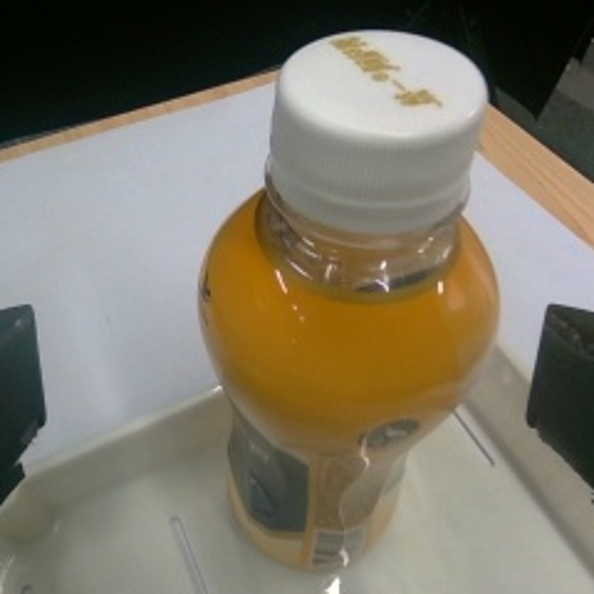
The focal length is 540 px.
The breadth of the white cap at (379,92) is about 28 mm.
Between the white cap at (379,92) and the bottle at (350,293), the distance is 32 mm.
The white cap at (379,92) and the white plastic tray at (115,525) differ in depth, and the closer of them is the white cap.
